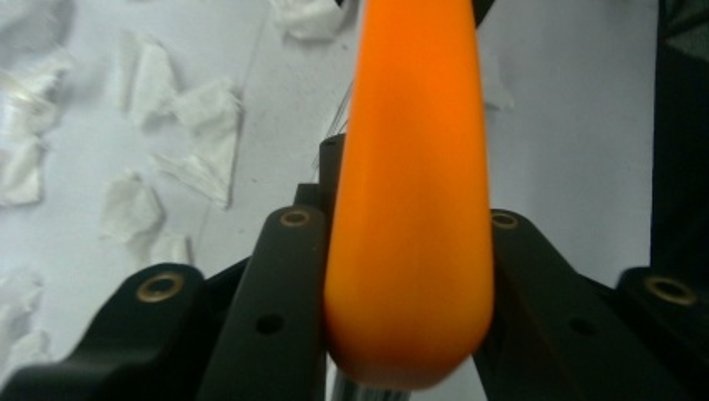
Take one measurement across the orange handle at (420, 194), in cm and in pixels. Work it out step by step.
Real span ≈ 2.9 cm
Opposite edges: (338, 194), (487, 194)
Apparent span = 487 - 338 = 149 px
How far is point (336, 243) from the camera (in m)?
0.068
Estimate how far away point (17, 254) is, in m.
0.176
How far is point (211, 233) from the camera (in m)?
0.172
